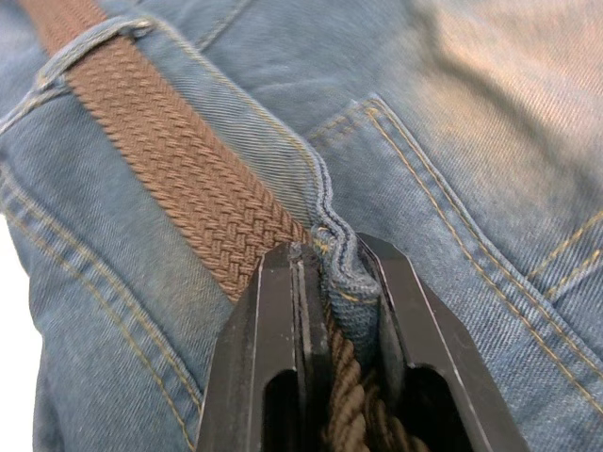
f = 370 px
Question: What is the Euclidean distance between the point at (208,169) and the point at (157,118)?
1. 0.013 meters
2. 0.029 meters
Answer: 2

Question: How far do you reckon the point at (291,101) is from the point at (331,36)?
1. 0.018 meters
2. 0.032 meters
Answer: 2

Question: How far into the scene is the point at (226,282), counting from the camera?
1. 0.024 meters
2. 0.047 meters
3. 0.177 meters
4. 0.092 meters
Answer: 4

